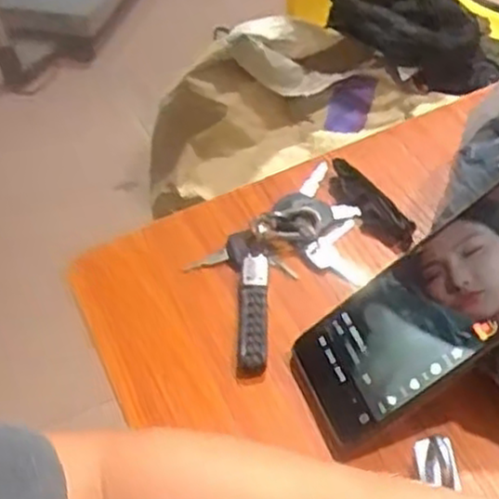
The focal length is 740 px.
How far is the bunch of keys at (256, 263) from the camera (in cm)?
47.1
